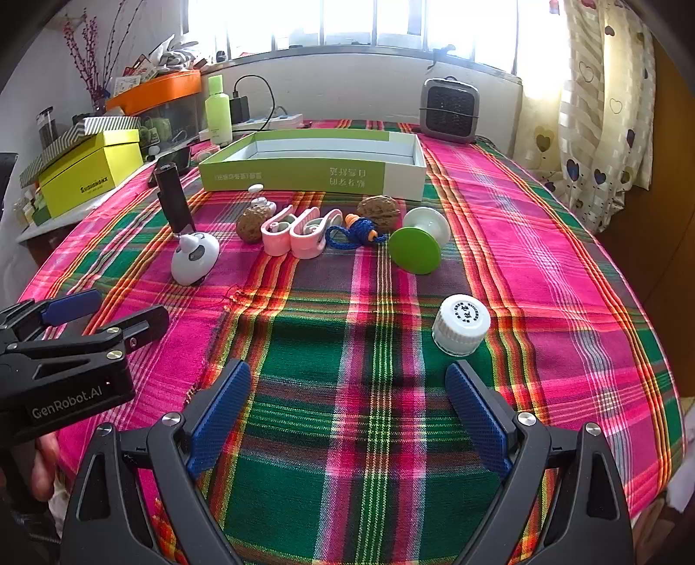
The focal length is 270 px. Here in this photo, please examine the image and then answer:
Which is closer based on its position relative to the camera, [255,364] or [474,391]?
[474,391]

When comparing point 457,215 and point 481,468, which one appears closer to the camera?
point 481,468

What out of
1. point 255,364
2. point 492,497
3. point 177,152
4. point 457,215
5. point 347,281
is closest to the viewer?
point 492,497

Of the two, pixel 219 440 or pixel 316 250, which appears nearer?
pixel 219 440

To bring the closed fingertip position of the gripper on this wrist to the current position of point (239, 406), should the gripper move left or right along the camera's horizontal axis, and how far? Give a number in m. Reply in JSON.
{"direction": "left", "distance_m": 0.045}

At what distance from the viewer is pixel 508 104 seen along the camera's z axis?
0.530 metres

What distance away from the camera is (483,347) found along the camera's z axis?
0.126 m

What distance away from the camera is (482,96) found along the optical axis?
533mm

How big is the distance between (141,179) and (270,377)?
0.481m

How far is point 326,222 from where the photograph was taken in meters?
0.182

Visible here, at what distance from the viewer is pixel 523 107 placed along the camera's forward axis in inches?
19.65

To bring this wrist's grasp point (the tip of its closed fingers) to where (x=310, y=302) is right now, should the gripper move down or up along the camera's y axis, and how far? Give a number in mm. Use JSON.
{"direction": "up", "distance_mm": 31}

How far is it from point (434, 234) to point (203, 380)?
15.7cm

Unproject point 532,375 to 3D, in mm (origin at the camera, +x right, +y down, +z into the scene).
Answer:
(100, 44, 112)

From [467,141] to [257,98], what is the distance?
1.906 feet

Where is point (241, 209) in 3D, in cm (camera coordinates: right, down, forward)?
(-9.8, -7.8, 23.2)

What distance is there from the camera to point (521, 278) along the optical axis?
163mm

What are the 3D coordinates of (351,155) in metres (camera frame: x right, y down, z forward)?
(0.008, -0.186, 0.333)

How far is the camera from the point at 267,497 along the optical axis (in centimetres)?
7.8

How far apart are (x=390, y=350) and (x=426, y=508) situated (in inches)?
3.04

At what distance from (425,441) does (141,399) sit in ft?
0.457

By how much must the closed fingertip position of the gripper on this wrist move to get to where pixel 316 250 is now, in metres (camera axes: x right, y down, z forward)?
(-0.021, -0.063, 0.045)

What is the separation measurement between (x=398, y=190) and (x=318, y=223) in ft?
0.306

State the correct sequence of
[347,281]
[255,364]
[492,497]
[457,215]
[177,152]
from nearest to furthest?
[492,497] < [255,364] < [347,281] < [457,215] < [177,152]

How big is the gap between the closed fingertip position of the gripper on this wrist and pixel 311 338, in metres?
0.022

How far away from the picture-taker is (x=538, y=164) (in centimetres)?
54.5

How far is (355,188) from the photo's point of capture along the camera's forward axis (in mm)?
240
